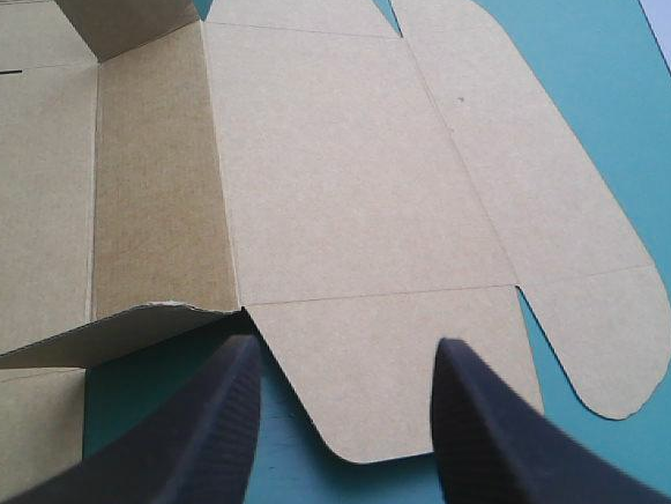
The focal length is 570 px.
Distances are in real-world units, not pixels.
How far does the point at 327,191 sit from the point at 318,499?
0.206 m

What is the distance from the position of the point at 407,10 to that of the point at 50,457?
47.3 centimetres

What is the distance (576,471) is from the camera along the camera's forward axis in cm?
7.4

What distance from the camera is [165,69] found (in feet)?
1.514

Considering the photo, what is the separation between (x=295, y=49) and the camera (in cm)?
50.8

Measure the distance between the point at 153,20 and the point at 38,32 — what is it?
12.1cm

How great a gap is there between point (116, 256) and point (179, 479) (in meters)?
0.328

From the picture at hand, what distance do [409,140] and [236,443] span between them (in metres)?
0.379

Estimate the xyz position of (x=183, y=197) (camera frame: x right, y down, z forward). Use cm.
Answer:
(-10.4, -3.8, 39.0)

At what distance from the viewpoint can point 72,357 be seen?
29.5 cm

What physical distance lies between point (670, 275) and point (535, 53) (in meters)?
0.241

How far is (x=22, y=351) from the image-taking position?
253 millimetres

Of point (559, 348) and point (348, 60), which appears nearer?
point (559, 348)

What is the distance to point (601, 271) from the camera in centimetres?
39.2

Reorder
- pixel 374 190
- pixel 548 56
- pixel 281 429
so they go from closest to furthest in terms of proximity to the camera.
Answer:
pixel 281 429 < pixel 374 190 < pixel 548 56

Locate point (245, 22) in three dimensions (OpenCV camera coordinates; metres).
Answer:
(-0.084, -0.214, 0.526)

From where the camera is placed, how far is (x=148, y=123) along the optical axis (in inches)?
17.24

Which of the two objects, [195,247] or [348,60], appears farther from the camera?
[348,60]

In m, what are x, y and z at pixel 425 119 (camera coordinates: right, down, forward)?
(0.074, -0.109, 0.466)

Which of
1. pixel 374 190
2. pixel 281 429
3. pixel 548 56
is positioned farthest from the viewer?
pixel 548 56

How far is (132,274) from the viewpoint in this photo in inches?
14.29

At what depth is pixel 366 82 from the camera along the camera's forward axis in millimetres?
488

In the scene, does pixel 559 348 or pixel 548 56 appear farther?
pixel 548 56
